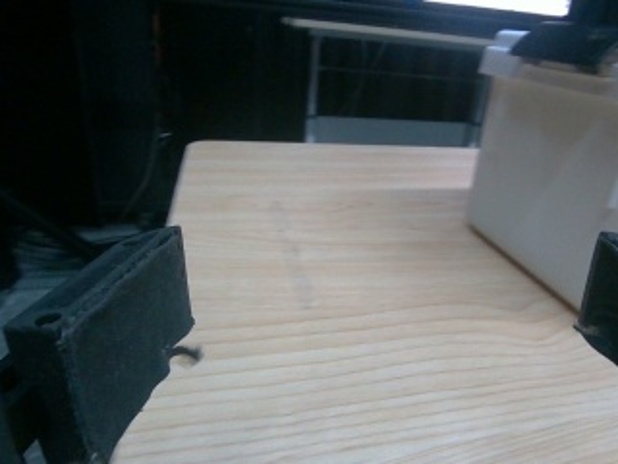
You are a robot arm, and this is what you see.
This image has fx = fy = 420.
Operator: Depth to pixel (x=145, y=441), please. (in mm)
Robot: 153 millimetres
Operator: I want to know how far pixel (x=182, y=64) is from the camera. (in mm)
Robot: 1173 millimetres
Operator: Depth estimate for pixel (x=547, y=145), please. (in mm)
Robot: 239 millimetres
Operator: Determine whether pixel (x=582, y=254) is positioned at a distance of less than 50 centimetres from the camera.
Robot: Yes
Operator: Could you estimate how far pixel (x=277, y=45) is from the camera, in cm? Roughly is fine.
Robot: 117 centimetres
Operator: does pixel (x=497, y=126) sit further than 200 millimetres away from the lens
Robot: Yes
